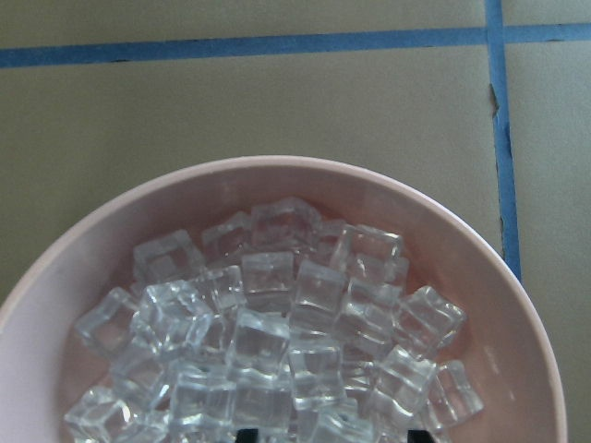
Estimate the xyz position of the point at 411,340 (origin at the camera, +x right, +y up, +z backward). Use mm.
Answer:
(51, -53, -189)

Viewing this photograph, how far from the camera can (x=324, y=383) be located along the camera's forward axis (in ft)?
0.599

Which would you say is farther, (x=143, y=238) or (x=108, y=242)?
(x=143, y=238)

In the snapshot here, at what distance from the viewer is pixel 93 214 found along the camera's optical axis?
13.4 centimetres

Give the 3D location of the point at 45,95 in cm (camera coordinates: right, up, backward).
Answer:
(-13.3, 6.6, -22.6)

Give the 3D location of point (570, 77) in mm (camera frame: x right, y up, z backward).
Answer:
(163, 85, -253)

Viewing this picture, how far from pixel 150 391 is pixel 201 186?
0.294 ft

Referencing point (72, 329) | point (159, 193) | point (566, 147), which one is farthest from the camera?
point (566, 147)

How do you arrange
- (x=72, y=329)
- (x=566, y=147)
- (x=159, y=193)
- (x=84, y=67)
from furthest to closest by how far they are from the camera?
1. (x=566, y=147)
2. (x=84, y=67)
3. (x=72, y=329)
4. (x=159, y=193)

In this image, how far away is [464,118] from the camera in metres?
0.247

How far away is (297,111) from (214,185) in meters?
0.104

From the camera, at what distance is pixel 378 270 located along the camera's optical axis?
185 millimetres

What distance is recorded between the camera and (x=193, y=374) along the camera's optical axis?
0.174 metres

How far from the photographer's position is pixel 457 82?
246 mm

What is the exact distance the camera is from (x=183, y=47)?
23.2 centimetres

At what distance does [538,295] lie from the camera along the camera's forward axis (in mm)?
252

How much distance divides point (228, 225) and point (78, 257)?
0.064 m

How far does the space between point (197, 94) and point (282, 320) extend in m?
0.131

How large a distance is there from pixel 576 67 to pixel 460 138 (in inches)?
3.35

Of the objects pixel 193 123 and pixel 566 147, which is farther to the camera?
pixel 566 147

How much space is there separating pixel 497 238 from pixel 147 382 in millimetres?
201

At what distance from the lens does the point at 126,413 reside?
0.177 metres

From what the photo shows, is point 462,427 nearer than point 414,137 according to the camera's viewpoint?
Yes
